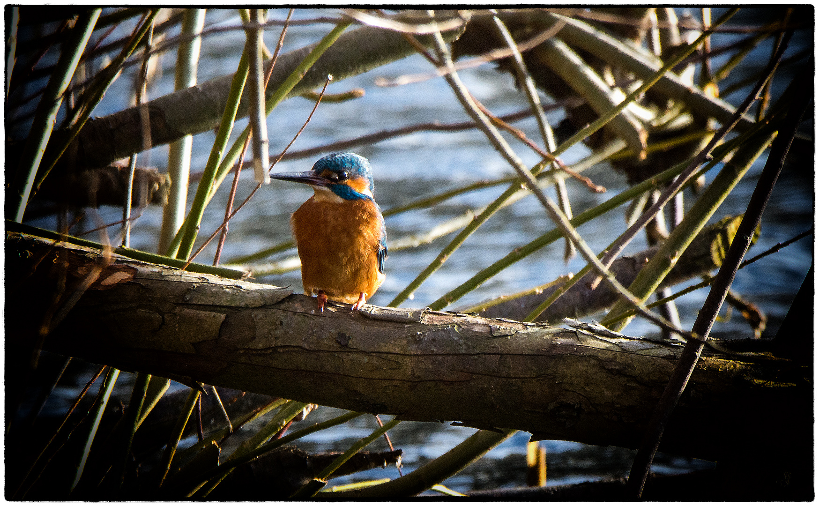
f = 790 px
### How far from the camera would you say the thin twig at (718, 286) is? I need it in cm.
52.4 centimetres

### Estimate the camera's range to the thick log at (401, 359). I need it in cm.
55.8 centimetres

### What depth does the camera see the green reed stem at (214, 159) at? I need it in cm.
58.9 centimetres

